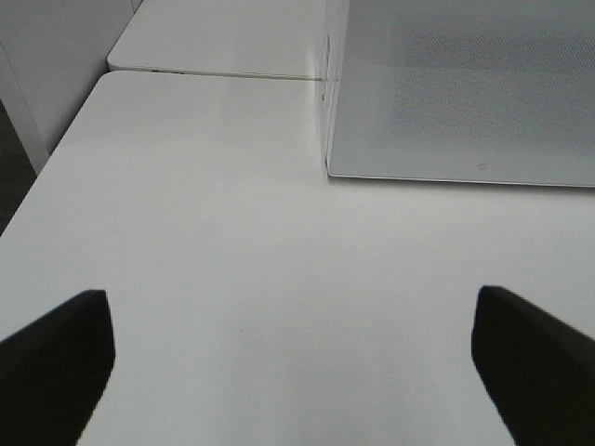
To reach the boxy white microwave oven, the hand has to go right.
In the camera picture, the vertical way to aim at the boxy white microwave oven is up.
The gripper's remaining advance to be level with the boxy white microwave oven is 33.5 cm.
